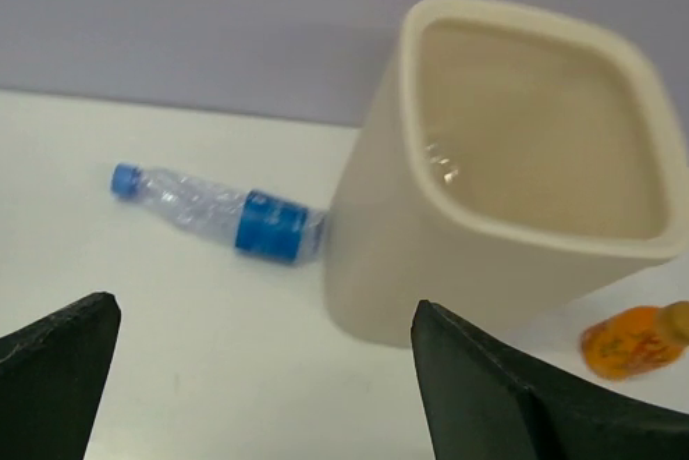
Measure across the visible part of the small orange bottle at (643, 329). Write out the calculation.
Real span ≈ 6.2 cm
Opposite edges: (636, 307), (656, 368)
Span in pixels = √((656 - 636)² + (368 - 307)²) = 64 px
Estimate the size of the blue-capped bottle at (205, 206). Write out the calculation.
Real span ≈ 21.5 cm
Opposite edges: (113, 176), (318, 243)
Span in pixels = √((318 - 113)² + (243 - 176)²) = 216 px
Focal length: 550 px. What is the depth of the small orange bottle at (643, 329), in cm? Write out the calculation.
Distance from the camera = focal length · real span / span in pixels = 550 · 6.2 / 64 = 53.3 cm
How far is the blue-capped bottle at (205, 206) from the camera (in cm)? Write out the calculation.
Distance from the camera = focal length · real span / span in pixels = 550 · 21.5 / 216 = 54.7 cm
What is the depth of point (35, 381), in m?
0.103
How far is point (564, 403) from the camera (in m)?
0.077
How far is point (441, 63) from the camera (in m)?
0.442
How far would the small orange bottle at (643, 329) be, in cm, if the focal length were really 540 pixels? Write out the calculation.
Distance from the camera = focal length · real span / span in pixels = 540 · 6.2 / 64 = 52.3 cm
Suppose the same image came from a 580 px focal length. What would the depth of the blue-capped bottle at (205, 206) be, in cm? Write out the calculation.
Distance from the camera = focal length · real span / span in pixels = 580 · 21.5 / 216 = 57.7 cm
